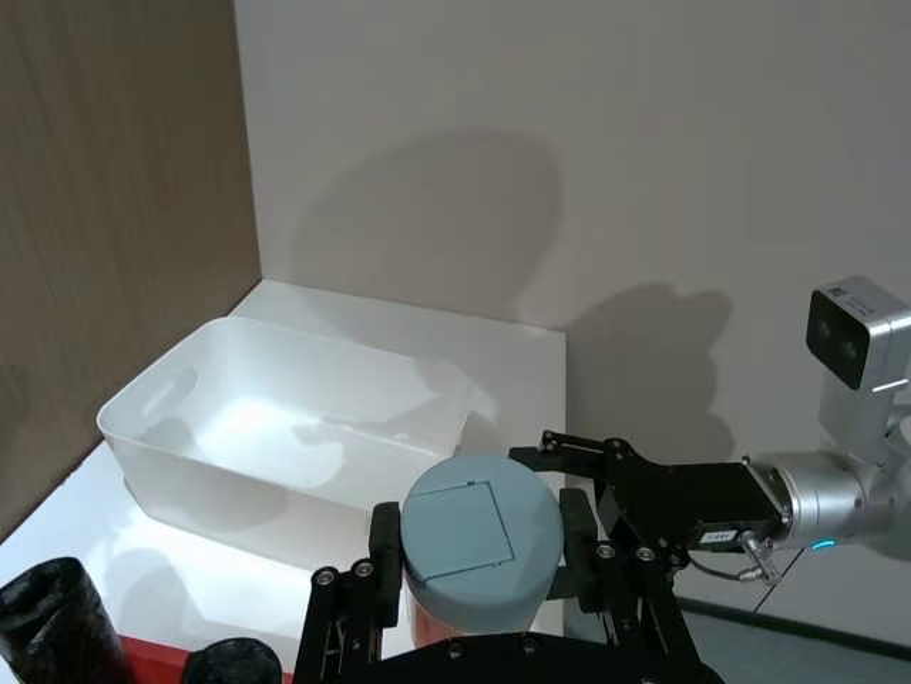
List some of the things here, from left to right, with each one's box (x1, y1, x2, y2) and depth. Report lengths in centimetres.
1. black plastic object: [0, 557, 134, 684]; 29.3 cm
2. white plastic bin: [98, 318, 470, 567]; 62.2 cm

